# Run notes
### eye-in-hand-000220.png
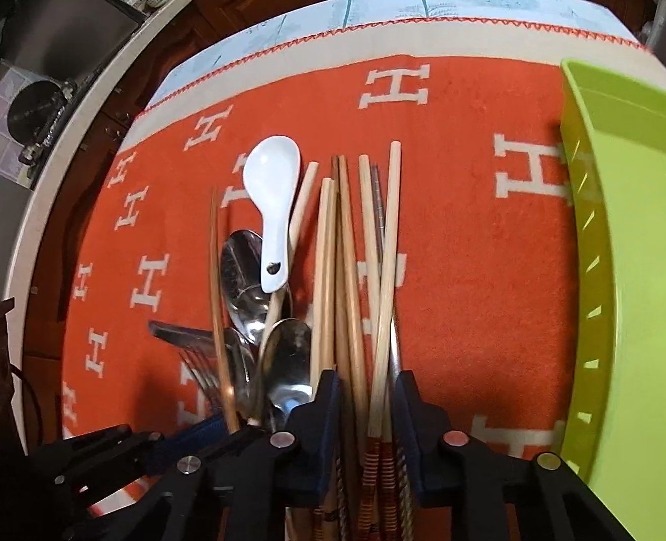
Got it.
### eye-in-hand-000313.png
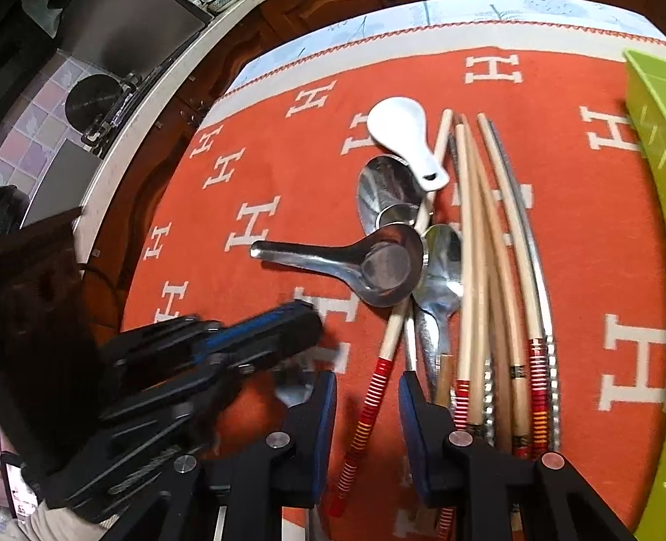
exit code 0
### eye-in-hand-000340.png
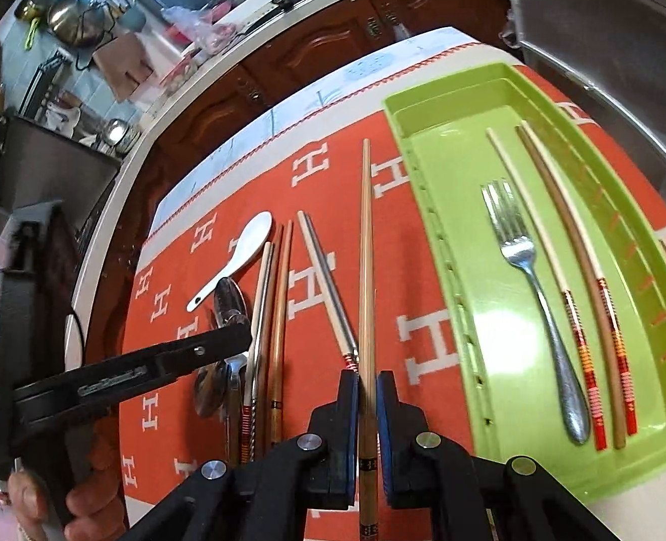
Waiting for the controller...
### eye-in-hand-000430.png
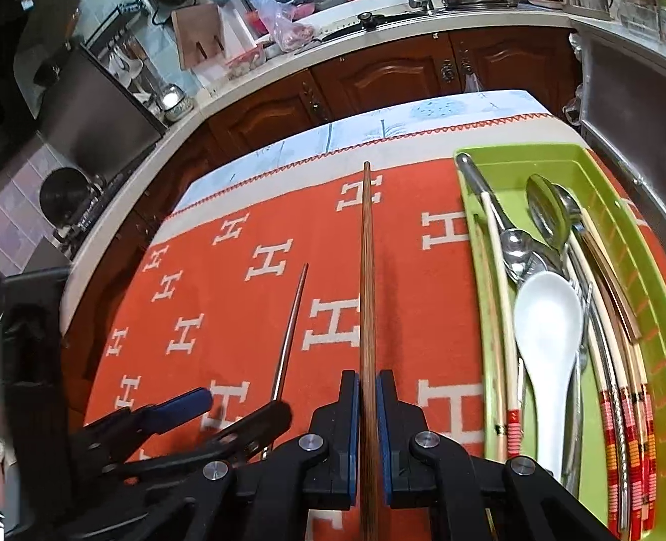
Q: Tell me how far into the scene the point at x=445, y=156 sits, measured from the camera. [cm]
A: I'd estimate 30.6 cm.
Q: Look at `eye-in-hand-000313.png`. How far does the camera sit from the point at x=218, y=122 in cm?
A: I'd estimate 38.5 cm.
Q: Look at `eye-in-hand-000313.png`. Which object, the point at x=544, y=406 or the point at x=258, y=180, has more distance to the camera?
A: It's the point at x=258, y=180.
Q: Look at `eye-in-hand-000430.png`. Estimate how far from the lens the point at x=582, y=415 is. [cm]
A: Estimated at 11.0 cm.
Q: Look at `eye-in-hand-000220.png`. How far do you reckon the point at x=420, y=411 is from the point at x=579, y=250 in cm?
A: Straight line: 10.5 cm.
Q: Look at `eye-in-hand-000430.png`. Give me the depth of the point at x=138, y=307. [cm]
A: Estimated at 38.7 cm.
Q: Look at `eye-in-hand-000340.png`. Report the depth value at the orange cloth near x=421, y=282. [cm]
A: It's 19.7 cm away.
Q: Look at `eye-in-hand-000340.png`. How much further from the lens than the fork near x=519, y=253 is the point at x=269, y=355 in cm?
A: 7.8 cm, approximately.
